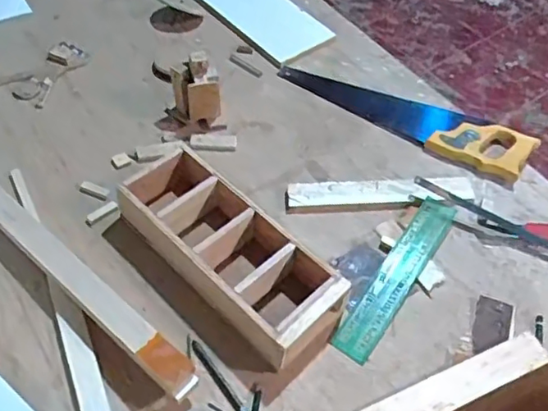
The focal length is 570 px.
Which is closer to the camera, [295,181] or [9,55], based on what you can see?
[295,181]

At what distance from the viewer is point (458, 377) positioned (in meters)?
0.63

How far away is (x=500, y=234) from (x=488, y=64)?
132.2cm

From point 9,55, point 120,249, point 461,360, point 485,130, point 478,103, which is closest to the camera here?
point 461,360

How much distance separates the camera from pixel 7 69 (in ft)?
3.06

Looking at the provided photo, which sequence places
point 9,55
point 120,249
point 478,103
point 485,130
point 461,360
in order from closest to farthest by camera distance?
point 461,360 < point 120,249 < point 485,130 < point 9,55 < point 478,103

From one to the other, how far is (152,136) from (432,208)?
417 mm

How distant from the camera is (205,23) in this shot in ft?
3.41

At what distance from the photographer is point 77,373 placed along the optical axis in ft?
2.02

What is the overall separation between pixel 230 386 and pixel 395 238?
287 millimetres

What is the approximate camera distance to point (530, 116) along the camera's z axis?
1.81 m

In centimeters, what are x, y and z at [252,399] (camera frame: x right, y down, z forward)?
(-2.3, 20.4, 61.4)

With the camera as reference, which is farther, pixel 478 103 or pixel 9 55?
pixel 478 103

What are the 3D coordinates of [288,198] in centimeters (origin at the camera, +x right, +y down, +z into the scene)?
(2.0, -1.0, 78.2)

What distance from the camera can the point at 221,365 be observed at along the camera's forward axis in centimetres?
63.8

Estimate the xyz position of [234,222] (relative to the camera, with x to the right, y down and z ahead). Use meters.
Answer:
(-0.048, 0.021, 0.697)

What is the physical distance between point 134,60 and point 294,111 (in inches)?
11.10

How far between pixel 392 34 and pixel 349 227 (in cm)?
147.8

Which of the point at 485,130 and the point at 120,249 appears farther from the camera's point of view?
the point at 485,130

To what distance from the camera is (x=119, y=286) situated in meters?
0.69

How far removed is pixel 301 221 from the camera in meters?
0.76

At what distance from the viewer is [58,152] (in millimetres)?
829

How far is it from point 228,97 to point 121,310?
403 mm
